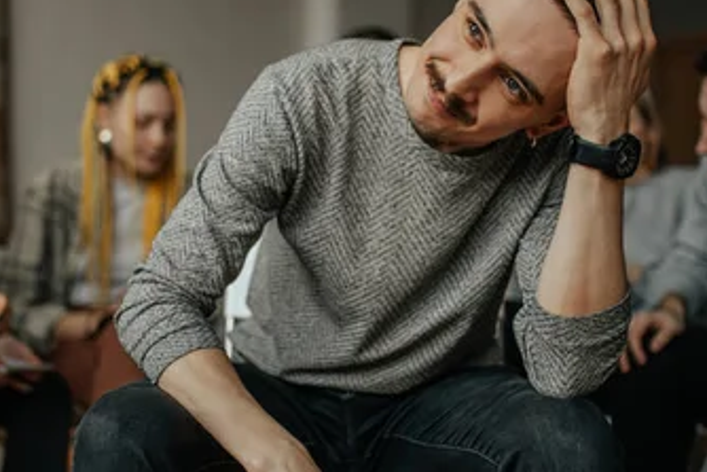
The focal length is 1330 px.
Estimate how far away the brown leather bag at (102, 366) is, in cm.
267.8
